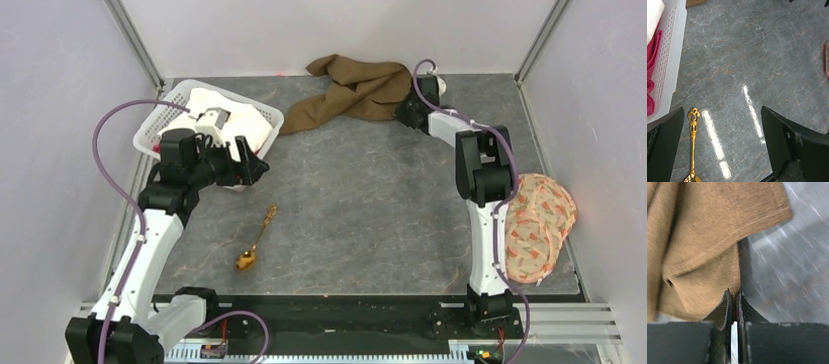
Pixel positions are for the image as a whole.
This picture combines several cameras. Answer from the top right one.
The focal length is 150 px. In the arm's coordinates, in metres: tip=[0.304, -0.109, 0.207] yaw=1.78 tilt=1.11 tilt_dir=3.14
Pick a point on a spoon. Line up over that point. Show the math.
Spoon: at (693, 144)
Going straight down, the gripper lands at: (688, 115)
Offset right in the picture ≈ 0.012 m
Offset up in the picture ≈ -0.062 m
Picture right, in the arm's axes = (cos(yaw), sin(yaw)) = (cos(1.78), sin(1.78)) = (-0.208, 0.978)
Picture up, in the arm's axes = (-sin(yaw), cos(yaw)) = (-0.978, -0.208)
Move = offset right * picture right + offset up * picture up = 0.012 * (-0.208, 0.978) + (-0.062) * (-0.978, -0.208) = (0.058, 0.025) m
Goal = tip + move = (0.304, -0.109) + (0.058, 0.025) = (0.362, -0.084) m
Distance to move = sqrt(0.058^2 + 0.025^2) = 0.063 m
Lined up before the move (within 0.02 m)? 0.063 >= 0.02, so no
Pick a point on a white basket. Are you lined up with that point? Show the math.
White basket: at (672, 57)
Going straight down, the gripper lands at: (688, 115)
Offset right in the picture ≈ -0.046 m
Offset up in the picture ≈ 0.085 m
Picture right, in the arm's axes = (cos(yaw), sin(yaw)) = (cos(1.78), sin(1.78)) = (-0.208, 0.978)
Picture up, in the arm's axes = (-sin(yaw), cos(yaw)) = (-0.978, -0.208)
Move = offset right * picture right + offset up * picture up = -0.046 * (-0.208, 0.978) + 0.085 * (-0.978, -0.208) = (-0.074, -0.063) m
Goal = tip + move = (0.304, -0.109) + (-0.074, -0.063) = (0.230, -0.172) m
Distance to move = sqrt((-0.074)^2 + (-0.063)^2) = 0.097 m
Lined up (within 0.02 m)? 0.097 >= 0.02, so no
